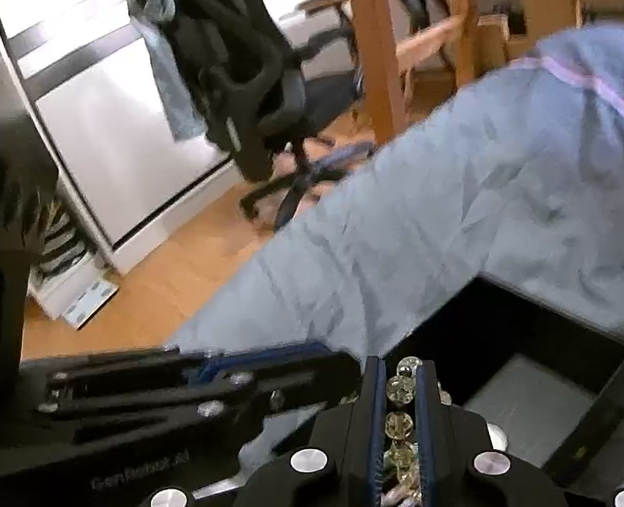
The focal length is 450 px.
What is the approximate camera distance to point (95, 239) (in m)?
1.860

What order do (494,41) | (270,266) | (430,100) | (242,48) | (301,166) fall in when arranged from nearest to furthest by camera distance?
1. (270,266)
2. (494,41)
3. (242,48)
4. (301,166)
5. (430,100)

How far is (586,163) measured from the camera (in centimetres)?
33.8

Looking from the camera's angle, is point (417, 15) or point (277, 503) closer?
point (277, 503)

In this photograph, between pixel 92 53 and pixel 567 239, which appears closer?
pixel 567 239

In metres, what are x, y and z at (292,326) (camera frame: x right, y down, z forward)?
(-0.014, 0.052, 0.326)

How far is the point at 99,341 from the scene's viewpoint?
157.2 cm

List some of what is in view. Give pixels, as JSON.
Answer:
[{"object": "box", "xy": [592, 401]}]

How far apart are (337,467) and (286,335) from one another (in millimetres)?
244

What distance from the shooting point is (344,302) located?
0.335 metres

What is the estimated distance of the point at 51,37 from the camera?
1511 mm

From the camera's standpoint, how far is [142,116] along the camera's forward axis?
1.869m

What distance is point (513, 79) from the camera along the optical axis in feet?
1.368

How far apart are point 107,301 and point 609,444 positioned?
1906mm

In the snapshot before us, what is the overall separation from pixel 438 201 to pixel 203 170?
1913mm

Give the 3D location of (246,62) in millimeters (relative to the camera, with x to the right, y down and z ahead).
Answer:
(-220, -575, 1289)

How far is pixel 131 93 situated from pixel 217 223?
2.331 feet

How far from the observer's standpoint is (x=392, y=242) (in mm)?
357
